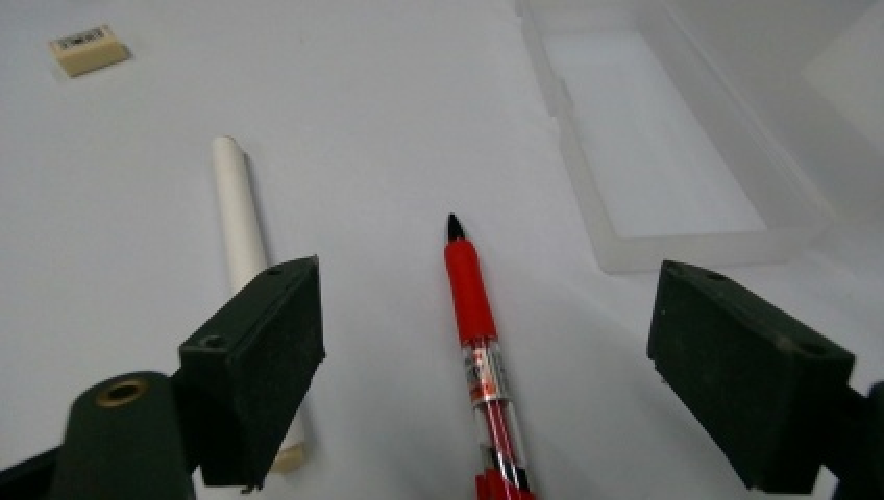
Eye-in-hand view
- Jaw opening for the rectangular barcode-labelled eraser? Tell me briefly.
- About 2.3 centimeters across.
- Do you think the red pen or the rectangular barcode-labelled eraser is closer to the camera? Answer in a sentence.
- The red pen is nearer the lens.
